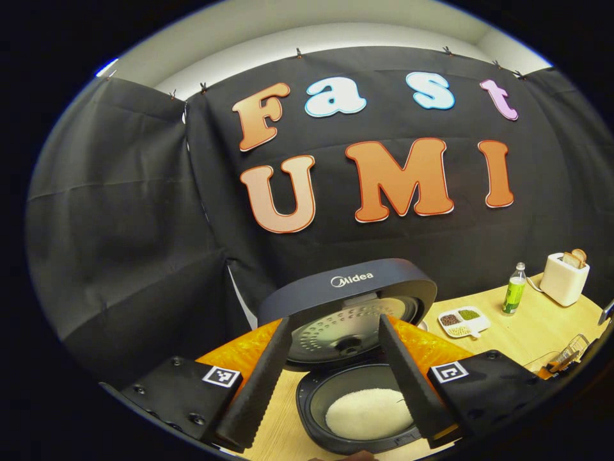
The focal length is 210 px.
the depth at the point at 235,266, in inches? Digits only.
38.8
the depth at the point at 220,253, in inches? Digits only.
37.5
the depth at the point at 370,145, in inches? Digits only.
26.0
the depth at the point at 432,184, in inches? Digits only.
24.3
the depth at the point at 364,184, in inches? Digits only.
27.3
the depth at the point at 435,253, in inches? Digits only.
25.8
